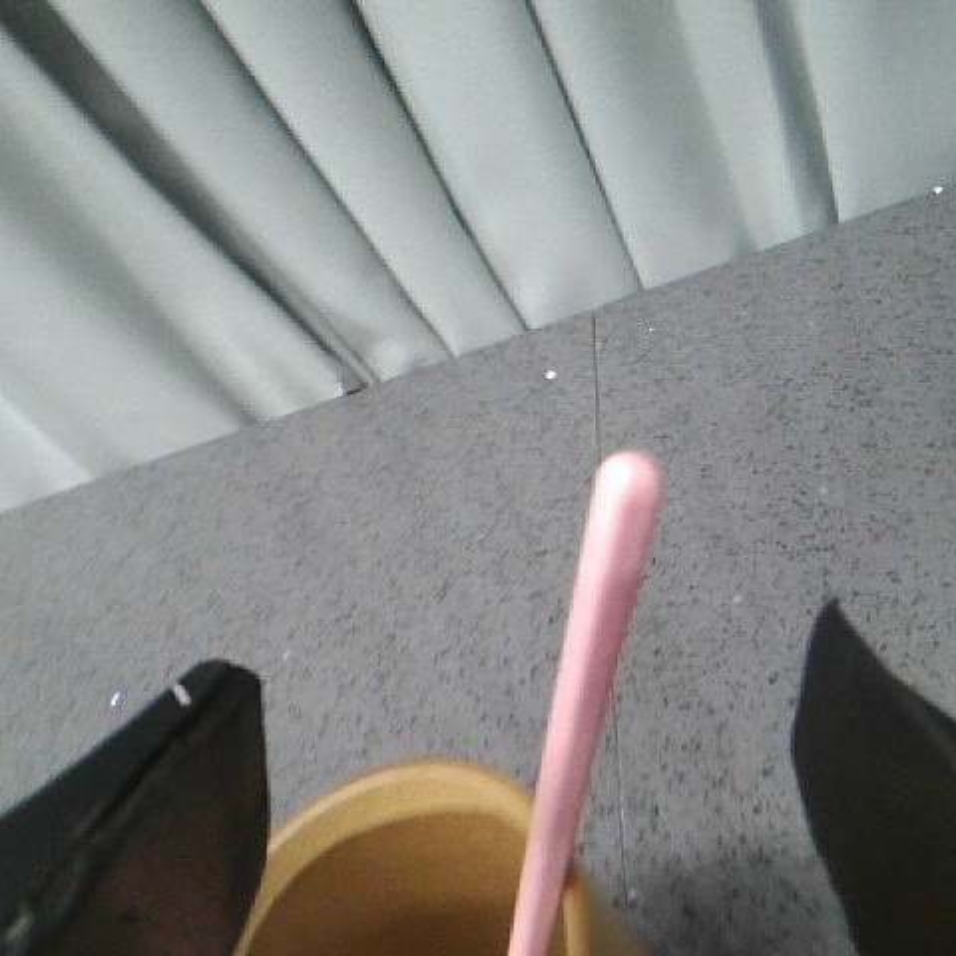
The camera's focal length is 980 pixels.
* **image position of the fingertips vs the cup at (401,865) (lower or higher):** Higher
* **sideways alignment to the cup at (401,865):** Left by 2.6 centimetres
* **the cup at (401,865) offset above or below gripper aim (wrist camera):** Down by 8.9 centimetres
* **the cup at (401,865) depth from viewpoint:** 21.5 centimetres
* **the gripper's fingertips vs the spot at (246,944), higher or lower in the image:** Higher
